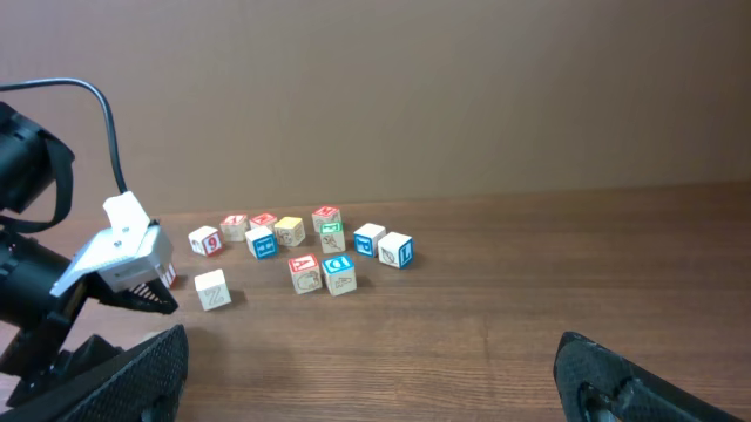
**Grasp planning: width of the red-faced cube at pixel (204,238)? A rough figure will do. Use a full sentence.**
The red-faced cube at pixel (204,238) measures 4 cm across.

